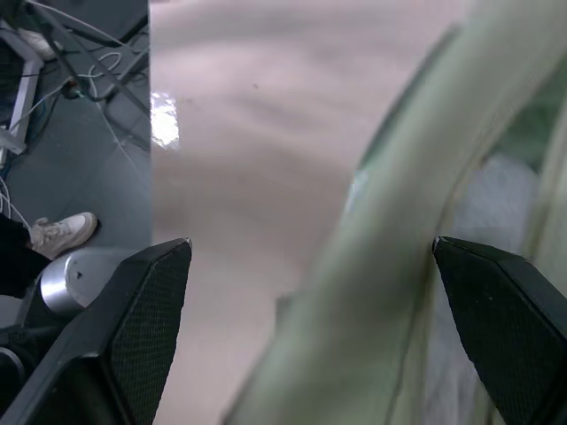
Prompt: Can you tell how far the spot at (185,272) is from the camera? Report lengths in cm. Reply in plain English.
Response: The picture puts the spot at (185,272) at a depth of 10.0 cm.

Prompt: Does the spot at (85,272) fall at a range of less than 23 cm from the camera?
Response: no

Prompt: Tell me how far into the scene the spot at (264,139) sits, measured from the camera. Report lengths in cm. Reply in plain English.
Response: The camera sees the spot at (264,139) at a depth of 28.8 cm.

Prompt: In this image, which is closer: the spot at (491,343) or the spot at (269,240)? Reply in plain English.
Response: Weighing the spot at (491,343) against the spot at (269,240) for camera distance, the nearer is the spot at (491,343).

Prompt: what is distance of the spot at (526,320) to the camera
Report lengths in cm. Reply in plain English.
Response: Relative to the camera, the spot at (526,320) sits at a depth of 6.5 cm.

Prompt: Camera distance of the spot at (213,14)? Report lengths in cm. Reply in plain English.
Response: The distance from the camera to the spot at (213,14) comes out to 36.0 cm.

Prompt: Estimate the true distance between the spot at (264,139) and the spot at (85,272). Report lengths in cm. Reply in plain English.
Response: The vector from the spot at (264,139) to the spot at (85,272) has a length of 25.1 cm.

